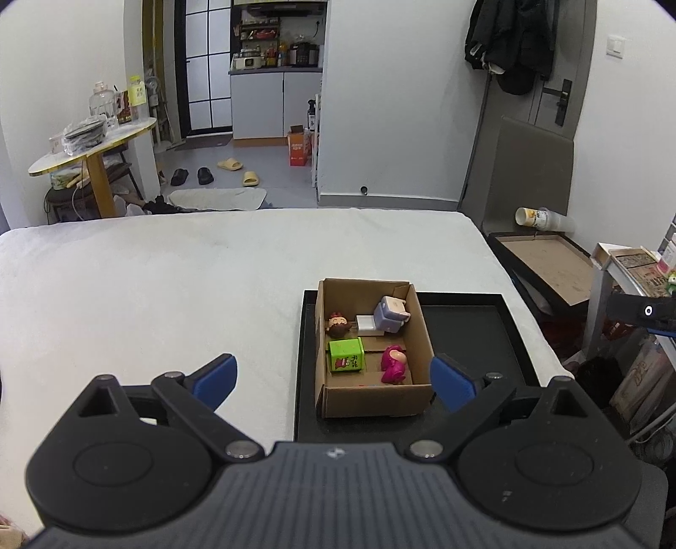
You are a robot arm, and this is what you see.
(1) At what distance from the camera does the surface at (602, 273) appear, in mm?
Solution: The surface at (602, 273) sits about 437 millimetres away.
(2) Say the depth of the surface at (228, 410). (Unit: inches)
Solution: The surface at (228, 410) sits about 16.7 inches away.
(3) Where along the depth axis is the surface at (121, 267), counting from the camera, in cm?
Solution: It's roughly 65.7 centimetres from the lens.
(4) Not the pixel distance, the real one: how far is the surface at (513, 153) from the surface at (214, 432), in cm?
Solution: Straight line: 111.4 centimetres.
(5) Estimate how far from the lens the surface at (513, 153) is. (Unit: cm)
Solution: Estimated at 85.6 centimetres.
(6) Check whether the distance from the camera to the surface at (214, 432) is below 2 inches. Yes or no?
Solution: No.
